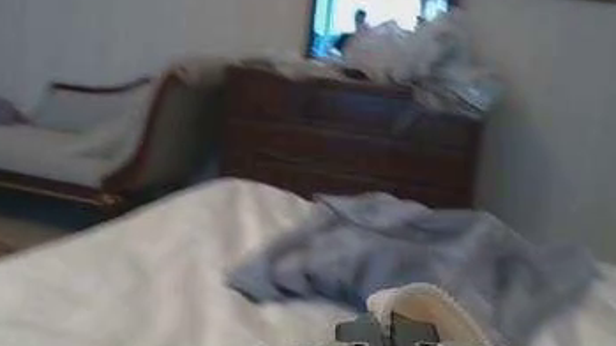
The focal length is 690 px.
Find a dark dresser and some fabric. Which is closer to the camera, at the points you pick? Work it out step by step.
Dark dresser: pixel (302, 135), depth ≈ 305.7 cm
Fabric: pixel (364, 244), depth ≈ 92.4 cm
Compare the depths: 92.4 < 305.7
Closer: fabric
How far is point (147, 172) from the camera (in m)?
3.033
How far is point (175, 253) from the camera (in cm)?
105.0
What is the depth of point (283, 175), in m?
3.096
